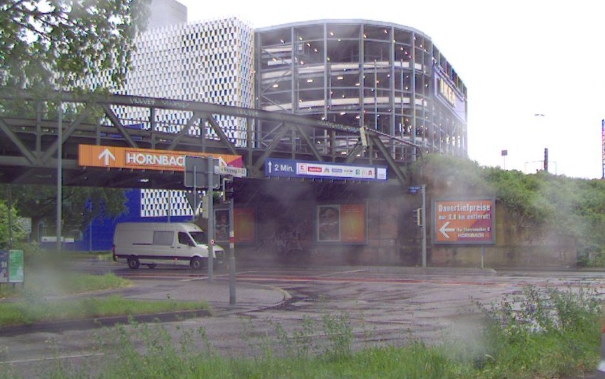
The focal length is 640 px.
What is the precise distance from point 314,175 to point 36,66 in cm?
2508

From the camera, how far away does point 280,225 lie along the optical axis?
46.0 metres

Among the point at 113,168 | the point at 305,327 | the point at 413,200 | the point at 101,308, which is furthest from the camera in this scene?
the point at 413,200

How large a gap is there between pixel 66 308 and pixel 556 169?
44435 mm

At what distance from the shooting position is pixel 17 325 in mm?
11042

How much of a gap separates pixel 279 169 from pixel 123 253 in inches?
408

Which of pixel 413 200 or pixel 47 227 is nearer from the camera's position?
pixel 413 200

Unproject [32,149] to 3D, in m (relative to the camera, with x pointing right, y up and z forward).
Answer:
(-13.16, 1.85, 31.01)

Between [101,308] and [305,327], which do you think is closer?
[305,327]

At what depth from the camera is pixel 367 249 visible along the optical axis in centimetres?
4322

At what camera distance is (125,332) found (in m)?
12.6

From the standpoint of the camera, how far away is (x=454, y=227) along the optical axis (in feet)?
134

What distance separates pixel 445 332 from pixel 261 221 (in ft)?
133

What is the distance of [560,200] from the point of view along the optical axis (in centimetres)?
3990

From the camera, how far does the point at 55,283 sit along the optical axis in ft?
58.7

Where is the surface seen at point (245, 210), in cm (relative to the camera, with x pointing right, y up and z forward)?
(-419, -150, 4680)

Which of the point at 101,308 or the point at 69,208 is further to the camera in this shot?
the point at 69,208

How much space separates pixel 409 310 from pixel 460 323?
6904 mm

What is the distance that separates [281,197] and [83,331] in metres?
34.2

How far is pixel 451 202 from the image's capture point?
4113cm

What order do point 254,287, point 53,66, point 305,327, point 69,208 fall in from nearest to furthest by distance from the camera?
1. point 305,327
2. point 53,66
3. point 254,287
4. point 69,208

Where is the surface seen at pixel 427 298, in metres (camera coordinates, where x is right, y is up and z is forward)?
(3.14, -2.67, 16.19)

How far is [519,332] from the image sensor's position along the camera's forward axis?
24.4 ft
